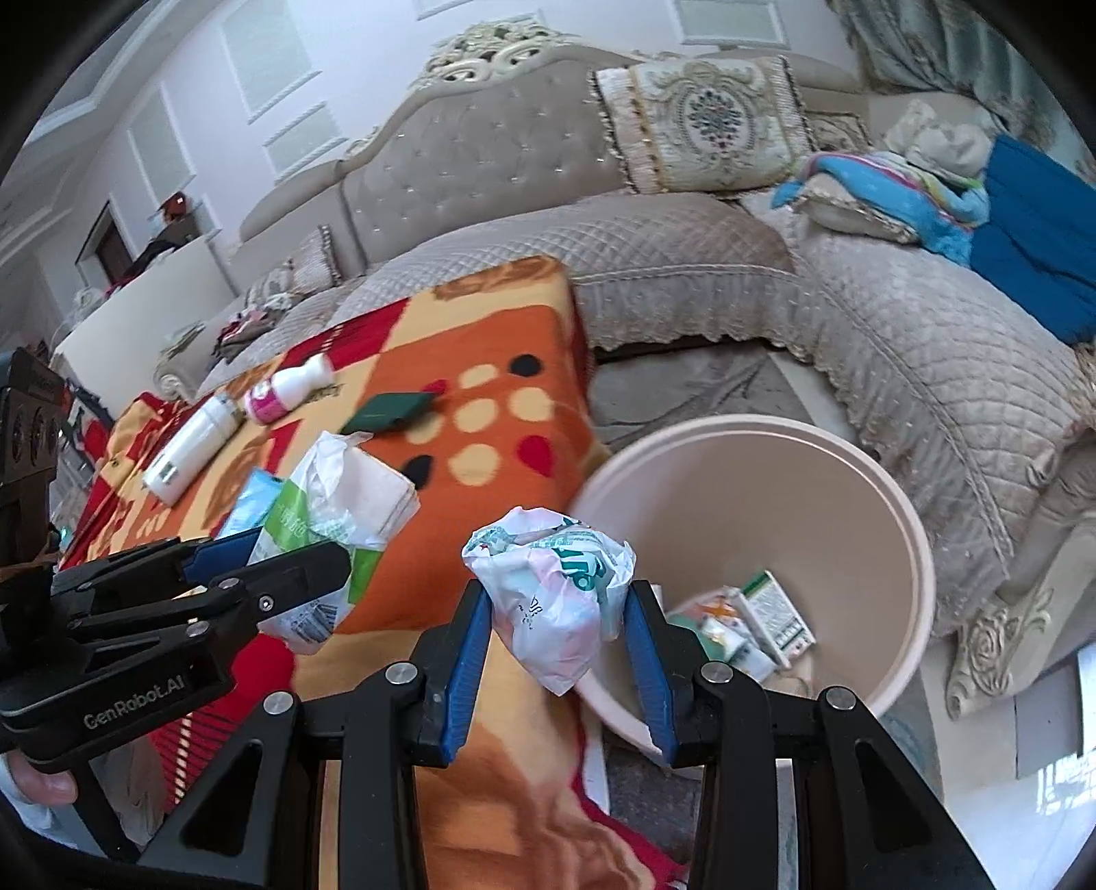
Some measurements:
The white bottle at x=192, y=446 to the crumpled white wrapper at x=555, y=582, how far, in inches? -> 21.5 in.
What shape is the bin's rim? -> The bin's rim is round.
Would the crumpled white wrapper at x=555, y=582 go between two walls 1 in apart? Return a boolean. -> False
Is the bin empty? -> No, there is trash inside.
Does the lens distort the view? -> Yes, it has a wide, fisheye-like curve.
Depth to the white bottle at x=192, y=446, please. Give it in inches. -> 15.4 in.
